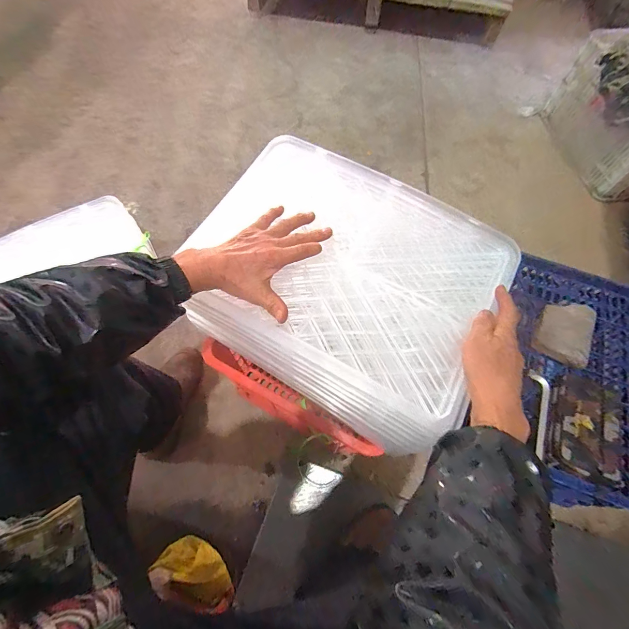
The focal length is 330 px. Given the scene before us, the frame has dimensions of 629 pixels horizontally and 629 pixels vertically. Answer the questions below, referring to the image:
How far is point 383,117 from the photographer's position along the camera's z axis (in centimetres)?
125.2

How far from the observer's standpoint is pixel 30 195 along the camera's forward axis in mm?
1071

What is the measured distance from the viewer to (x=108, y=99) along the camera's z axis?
1.247 meters

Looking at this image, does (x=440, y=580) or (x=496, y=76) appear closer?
(x=440, y=580)

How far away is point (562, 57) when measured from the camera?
1.320m

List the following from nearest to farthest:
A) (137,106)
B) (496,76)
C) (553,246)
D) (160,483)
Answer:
(160,483) < (553,246) < (137,106) < (496,76)

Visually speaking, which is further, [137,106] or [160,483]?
[137,106]

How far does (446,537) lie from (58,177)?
135.0 cm

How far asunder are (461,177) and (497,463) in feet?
3.637

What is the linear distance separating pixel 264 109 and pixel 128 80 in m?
0.550

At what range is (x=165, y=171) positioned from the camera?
109.4 centimetres

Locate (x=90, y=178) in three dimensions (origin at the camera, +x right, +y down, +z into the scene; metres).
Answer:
(-0.732, -0.444, 1.095)

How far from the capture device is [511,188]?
43.55 inches

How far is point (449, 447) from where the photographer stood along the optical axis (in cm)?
31.6

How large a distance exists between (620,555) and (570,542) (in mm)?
86

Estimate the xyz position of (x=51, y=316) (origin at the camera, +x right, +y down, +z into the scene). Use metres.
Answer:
(-0.240, 0.002, 0.306)

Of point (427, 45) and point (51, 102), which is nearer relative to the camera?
point (51, 102)

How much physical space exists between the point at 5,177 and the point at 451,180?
148.1 centimetres

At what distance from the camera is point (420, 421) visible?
36.9cm

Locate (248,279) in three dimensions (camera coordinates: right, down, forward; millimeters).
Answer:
(-83, -44, 423)

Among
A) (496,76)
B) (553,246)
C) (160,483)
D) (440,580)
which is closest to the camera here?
(440,580)

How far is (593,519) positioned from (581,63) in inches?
54.00

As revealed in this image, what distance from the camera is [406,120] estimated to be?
123.2 centimetres
